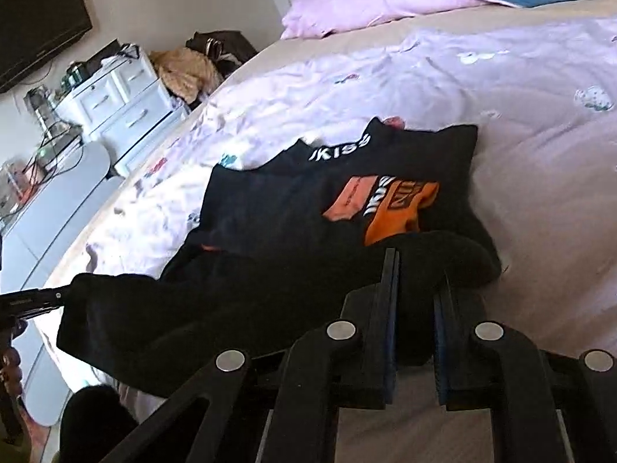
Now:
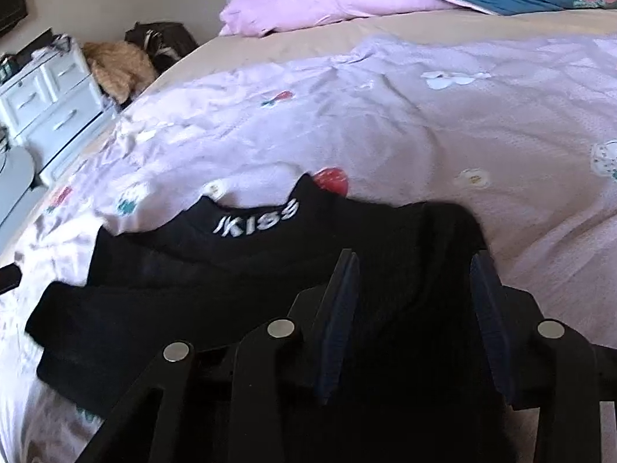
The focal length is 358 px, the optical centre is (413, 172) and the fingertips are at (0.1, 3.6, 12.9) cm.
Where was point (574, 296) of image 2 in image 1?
[549, 171]
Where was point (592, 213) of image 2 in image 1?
[568, 126]
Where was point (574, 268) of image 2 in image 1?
[550, 156]
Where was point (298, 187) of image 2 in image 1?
[370, 126]
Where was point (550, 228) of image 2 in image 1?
[536, 134]
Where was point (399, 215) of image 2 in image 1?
[437, 135]
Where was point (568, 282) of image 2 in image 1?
[545, 164]
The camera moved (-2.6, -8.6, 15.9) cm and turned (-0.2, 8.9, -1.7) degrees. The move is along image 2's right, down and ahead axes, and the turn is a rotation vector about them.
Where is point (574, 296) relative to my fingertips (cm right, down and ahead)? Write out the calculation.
Same point in image 1: (549, 171)
Lens distortion: too large to triangulate
Depth ≈ 22.2 cm
Right of the camera ≈ 11.2 cm
Down from the camera ≈ 8.7 cm
Offset = (right, down, depth) − fingertips = (11.2, 8.7, 22.2) − (0.1, 3.6, 12.9) = (11.1, 5.1, 9.3) cm
Between the fingers? no
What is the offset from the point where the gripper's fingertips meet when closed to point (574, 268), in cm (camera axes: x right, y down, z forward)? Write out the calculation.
Same point in image 1: (550, 156)
Lens distortion: too large to triangulate
Depth ≈ 24.0 cm
Right of the camera ≈ 11.9 cm
Down from the camera ≈ 7.1 cm
Offset = (right, down, depth) − fingertips = (11.9, 7.1, 24.0) − (0.1, 3.6, 12.9) = (11.8, 3.5, 11.1) cm
Between the fingers? no
